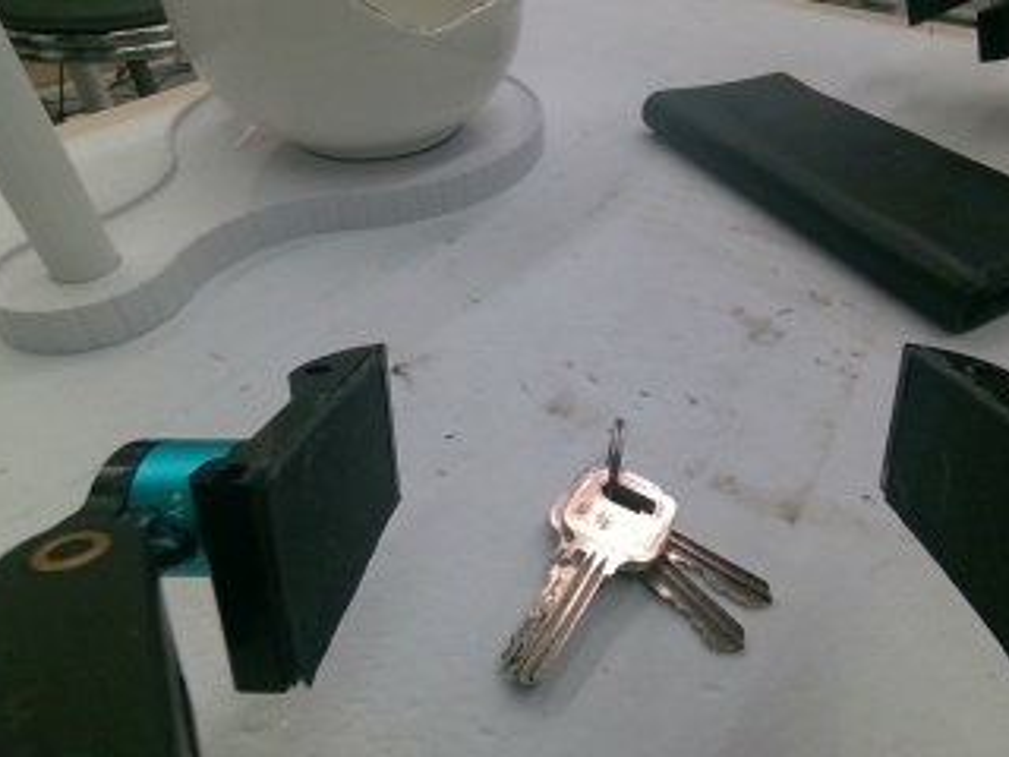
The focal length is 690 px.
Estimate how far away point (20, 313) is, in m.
0.204
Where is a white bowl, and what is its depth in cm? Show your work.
Location: (361, 74)
Endpoints: (200, 78), (502, 78)
Span in pixels = 502 - 200 = 302 px
True span: about 11.3 cm
Depth = focal length * true span / span in pixels = 690 * 11.3 / 302 = 25.8 cm
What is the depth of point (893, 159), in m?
0.286
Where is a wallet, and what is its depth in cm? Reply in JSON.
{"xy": [966, 244], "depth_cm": 23.4}
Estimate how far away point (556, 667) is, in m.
0.142
